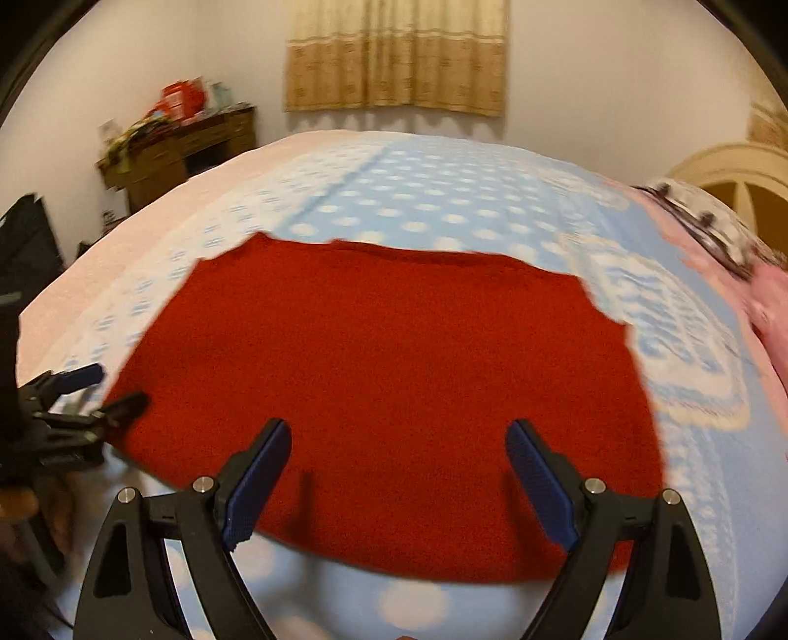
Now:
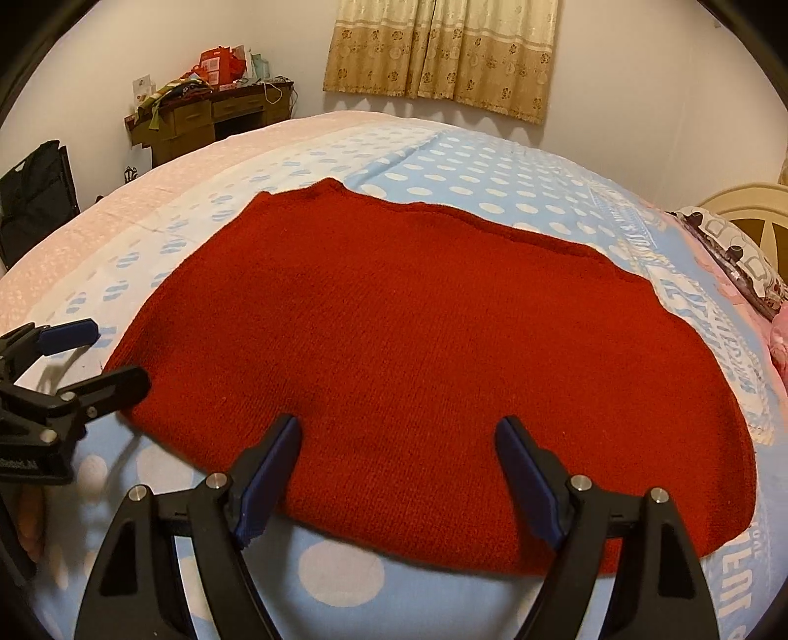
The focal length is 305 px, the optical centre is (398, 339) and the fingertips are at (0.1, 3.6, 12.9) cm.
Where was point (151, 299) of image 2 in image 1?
[123, 363]
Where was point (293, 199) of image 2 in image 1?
[226, 259]
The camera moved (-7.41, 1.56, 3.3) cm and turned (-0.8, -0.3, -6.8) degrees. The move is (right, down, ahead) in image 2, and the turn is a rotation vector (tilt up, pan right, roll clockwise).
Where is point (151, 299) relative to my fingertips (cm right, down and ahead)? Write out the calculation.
In image 1: (123, 363)
Lens distortion: too large to triangulate
Depth ≈ 13.7 cm
Right of the camera ≈ -14.9 cm
Down from the camera ≈ -2.4 cm
Offset = (right, down, depth) − fingertips = (-14.9, -2.4, 13.7) − (0.1, 3.6, 12.9) = (-15.0, -6.0, 0.8) cm
Between the fingers? no
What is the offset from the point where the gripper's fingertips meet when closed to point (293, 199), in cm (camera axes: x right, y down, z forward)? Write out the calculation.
In image 1: (226, 259)
Lens distortion: too large to triangulate
Depth ≈ 23.5 cm
Right of the camera ≈ -9.2 cm
Down from the camera ≈ -12.3 cm
Offset = (right, down, depth) − fingertips = (-9.2, -12.3, 23.5) − (0.1, 3.6, 12.9) = (-9.3, -15.9, 10.6) cm
Between the fingers? no
